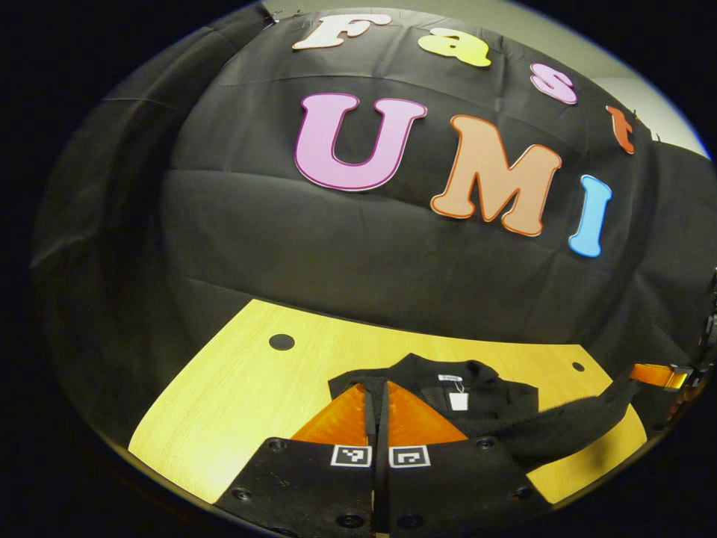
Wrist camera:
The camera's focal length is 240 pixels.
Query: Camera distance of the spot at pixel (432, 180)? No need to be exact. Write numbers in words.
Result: Forty-eight centimetres
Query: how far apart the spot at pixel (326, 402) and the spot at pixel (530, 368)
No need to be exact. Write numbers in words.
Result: Fifty centimetres
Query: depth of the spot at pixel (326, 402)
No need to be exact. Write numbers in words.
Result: Thirty-one centimetres
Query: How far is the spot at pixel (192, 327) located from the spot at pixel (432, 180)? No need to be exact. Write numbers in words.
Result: Ninety-two centimetres
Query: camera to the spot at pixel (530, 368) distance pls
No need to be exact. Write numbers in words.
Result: Forty-three centimetres
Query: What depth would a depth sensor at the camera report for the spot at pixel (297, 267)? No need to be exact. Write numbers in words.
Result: Fifty-eight centimetres
